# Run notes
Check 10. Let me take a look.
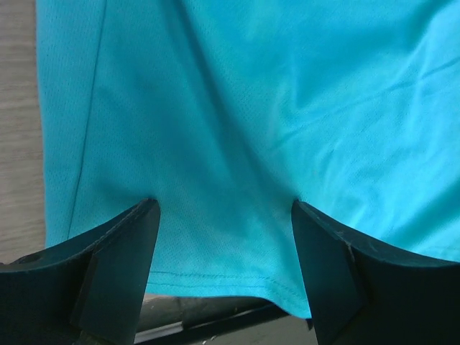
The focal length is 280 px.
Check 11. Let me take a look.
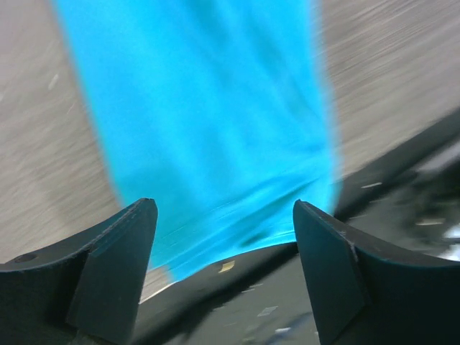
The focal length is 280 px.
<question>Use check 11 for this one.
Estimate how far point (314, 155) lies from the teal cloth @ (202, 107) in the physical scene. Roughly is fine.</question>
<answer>11 cm</answer>
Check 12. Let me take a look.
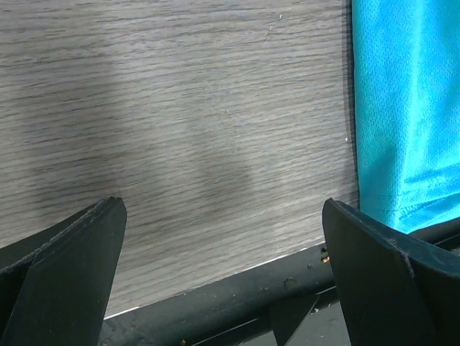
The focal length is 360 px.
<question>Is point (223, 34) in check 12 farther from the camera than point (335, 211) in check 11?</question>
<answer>No</answer>
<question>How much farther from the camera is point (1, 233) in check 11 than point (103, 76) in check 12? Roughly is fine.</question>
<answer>4 cm</answer>
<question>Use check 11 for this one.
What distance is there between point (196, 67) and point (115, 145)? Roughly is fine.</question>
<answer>8 cm</answer>
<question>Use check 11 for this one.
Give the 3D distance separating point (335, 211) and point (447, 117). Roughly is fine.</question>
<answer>18 cm</answer>
